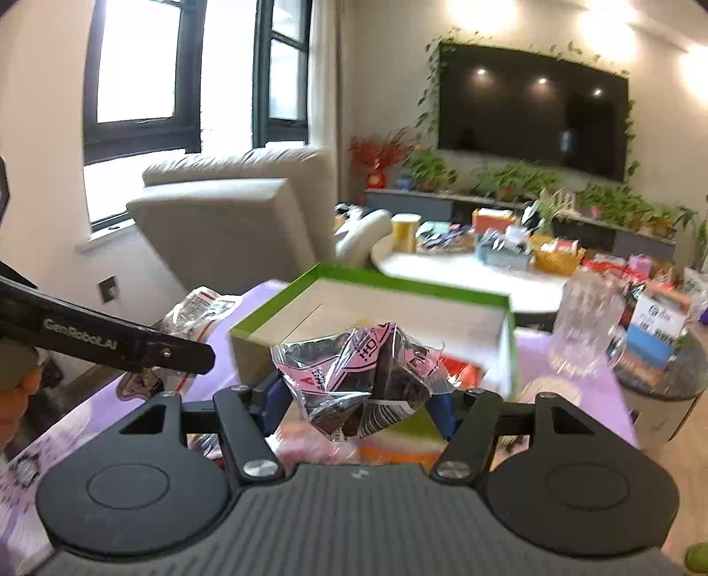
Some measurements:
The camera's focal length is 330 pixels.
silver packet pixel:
(199, 310)
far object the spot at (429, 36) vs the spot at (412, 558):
The spot at (429, 36)
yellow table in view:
No
